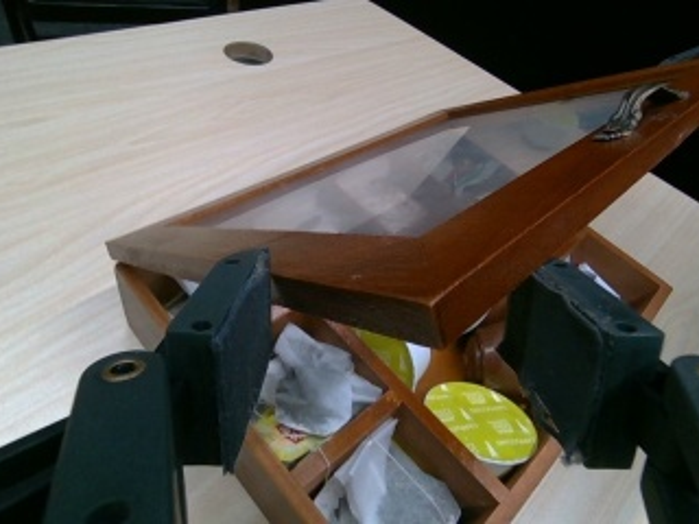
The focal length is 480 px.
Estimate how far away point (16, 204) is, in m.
0.296
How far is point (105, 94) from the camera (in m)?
0.388
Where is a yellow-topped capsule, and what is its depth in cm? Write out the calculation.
Pixel: (479, 422)
Edges: (448, 382), (525, 459)
Size in the image = √((525 − 448)² + (459 − 382)²) = 109 px
Physical size ≈ 5.1 cm
Distance = focal length × physical size ÷ size in the image = 480 × 5.1 ÷ 109 = 22.5 cm
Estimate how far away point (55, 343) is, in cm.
24.2
